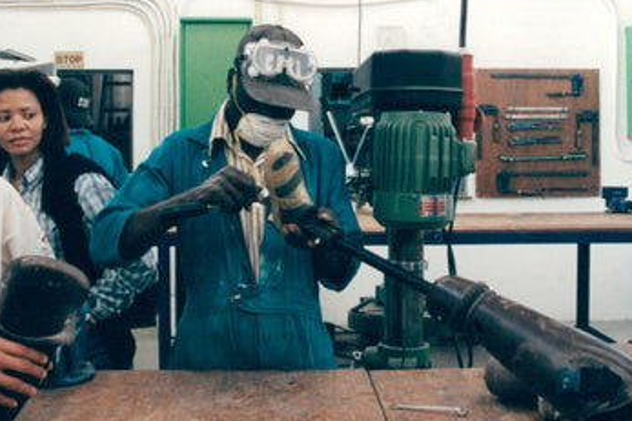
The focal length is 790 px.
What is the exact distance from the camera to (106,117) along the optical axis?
509 cm

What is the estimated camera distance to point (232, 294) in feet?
5.83

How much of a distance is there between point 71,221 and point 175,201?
930mm

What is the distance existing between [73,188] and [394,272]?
1.33 m

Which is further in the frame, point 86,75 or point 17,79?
point 86,75

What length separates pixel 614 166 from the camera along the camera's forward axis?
210 inches

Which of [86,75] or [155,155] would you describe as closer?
[155,155]

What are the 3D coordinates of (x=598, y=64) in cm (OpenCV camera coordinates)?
(192, -99, 529)

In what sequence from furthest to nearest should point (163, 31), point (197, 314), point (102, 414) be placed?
point (163, 31), point (197, 314), point (102, 414)

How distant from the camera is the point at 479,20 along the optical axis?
520cm

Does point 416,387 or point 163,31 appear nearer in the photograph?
point 416,387

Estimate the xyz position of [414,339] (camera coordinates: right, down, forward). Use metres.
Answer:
(0.19, 0.25, 1.59)

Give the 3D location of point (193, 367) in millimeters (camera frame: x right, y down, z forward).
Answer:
(-265, 335, 1785)

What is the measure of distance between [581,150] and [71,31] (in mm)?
3453

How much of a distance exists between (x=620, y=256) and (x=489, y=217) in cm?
172

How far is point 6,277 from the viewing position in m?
1.18

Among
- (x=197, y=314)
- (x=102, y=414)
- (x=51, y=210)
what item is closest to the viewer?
(x=102, y=414)

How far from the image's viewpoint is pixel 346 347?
4.25m

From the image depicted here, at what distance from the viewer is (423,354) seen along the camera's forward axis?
161cm

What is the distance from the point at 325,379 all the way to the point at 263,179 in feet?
1.38

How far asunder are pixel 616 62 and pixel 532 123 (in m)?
0.73

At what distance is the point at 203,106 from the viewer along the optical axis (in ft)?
15.9

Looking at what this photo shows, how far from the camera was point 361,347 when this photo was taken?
13.7ft
